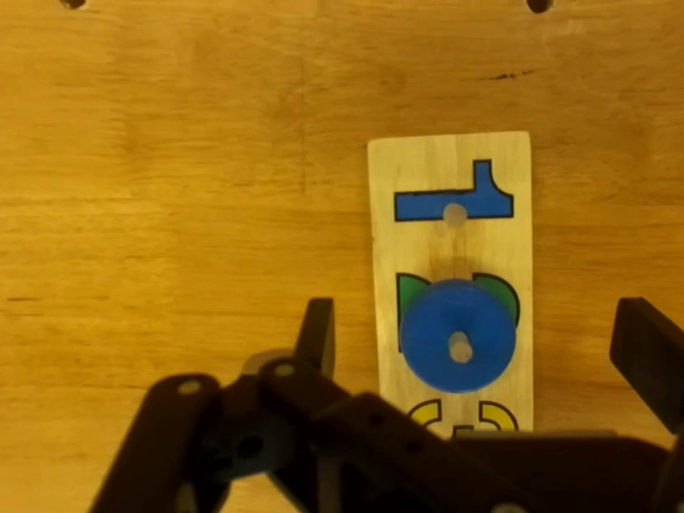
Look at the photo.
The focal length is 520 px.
**Question:** Please report the distance between the lens and the peg seen at (459,348).
**Answer:** Approximately 16.2 cm.

**Question:** How much distance separates the camera from the spot at pixel (99,397)?
**Answer:** Approximately 21.2 cm.

**Question:** From where this photo was taken, how far away is the spot at pixel (83,358)?
**Answer:** Approximately 21.0 cm.

**Question:** distance camera the board seen at (418,246)
**Answer:** Approximately 18.2 cm.

